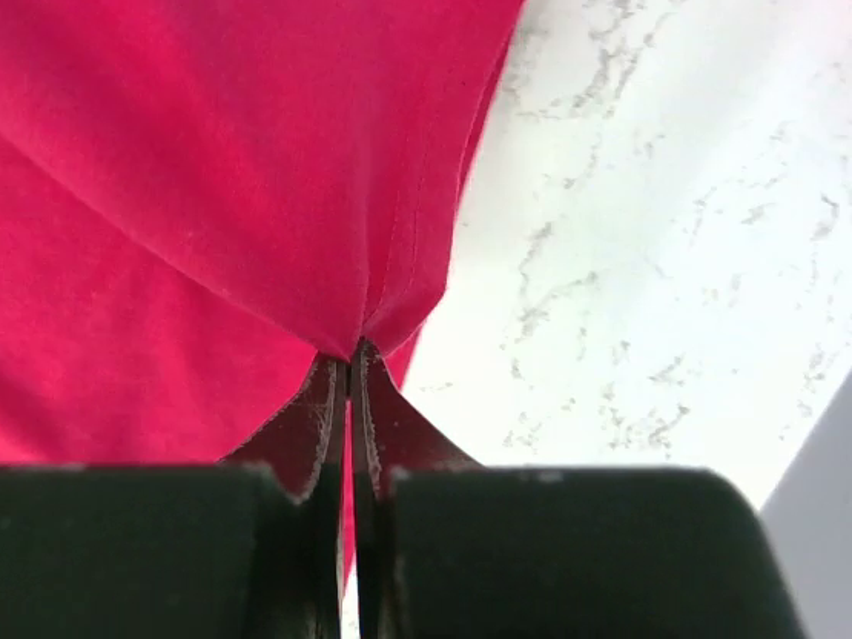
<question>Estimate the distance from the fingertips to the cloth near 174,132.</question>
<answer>Looks like 8.8 cm.</answer>
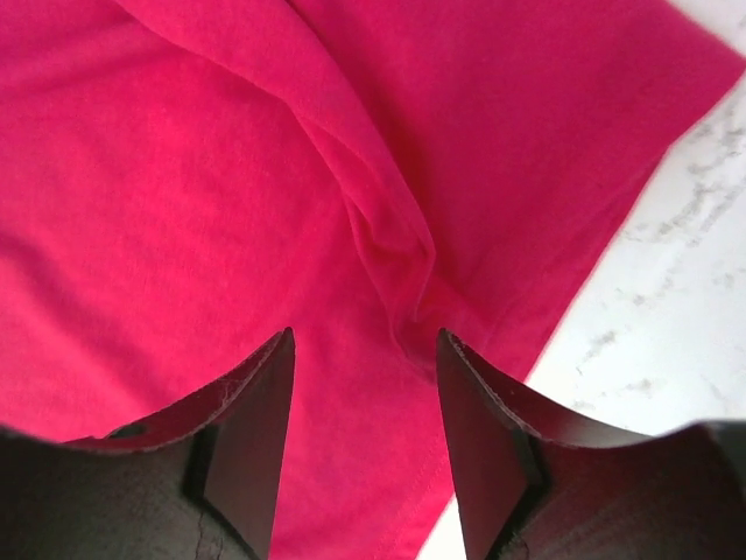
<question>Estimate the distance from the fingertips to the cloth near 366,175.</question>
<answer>Looks like 5.7 cm.</answer>
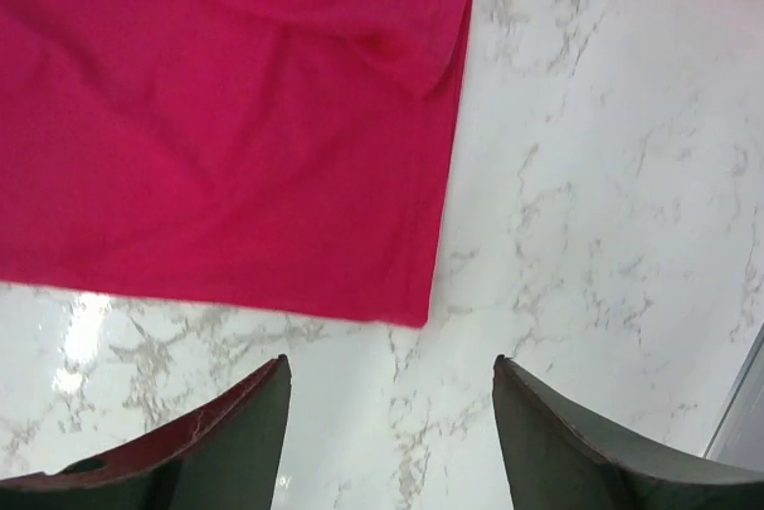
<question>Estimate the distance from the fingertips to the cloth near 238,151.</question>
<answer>Looks like 17.7 cm.</answer>
